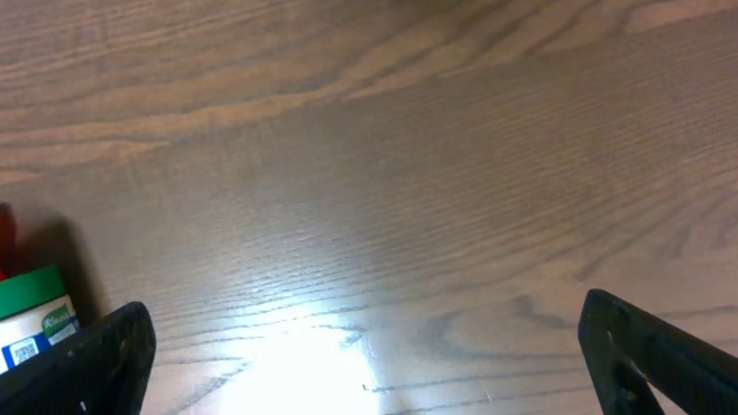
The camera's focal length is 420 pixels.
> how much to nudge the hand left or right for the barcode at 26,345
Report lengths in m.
left 0.22 m
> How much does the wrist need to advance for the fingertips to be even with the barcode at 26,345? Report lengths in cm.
~13 cm
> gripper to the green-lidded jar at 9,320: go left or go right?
left
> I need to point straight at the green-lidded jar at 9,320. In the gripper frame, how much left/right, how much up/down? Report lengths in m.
left 0.23 m, then down 0.13 m
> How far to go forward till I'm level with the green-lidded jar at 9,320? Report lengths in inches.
~5 in
